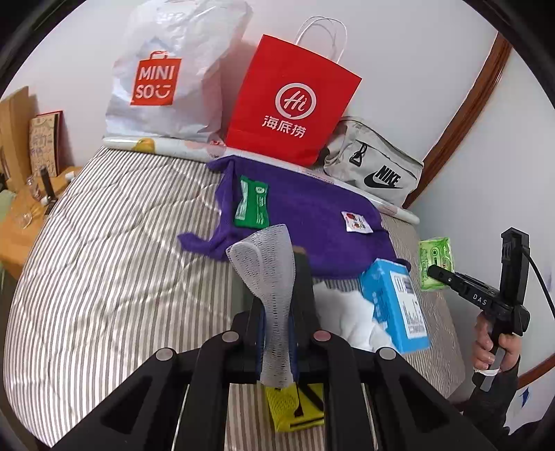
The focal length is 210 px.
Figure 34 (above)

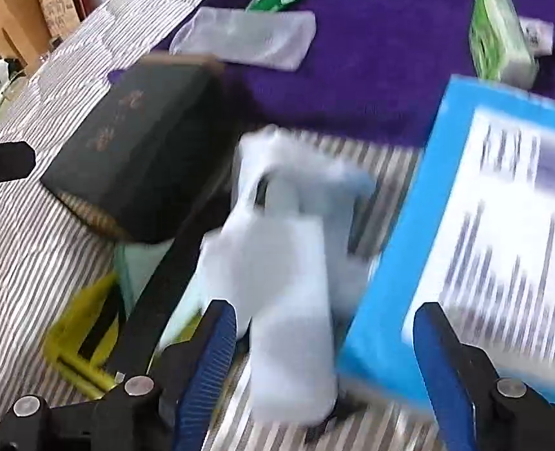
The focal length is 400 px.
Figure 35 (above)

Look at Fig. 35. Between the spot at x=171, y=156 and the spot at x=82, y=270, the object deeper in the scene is the spot at x=82, y=270.
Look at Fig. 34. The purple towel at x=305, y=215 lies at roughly thirty-nine centimetres from the camera.
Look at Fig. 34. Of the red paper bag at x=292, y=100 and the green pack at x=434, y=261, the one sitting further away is the red paper bag.
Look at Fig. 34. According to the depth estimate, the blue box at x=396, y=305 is twenty-six centimetres from the camera.
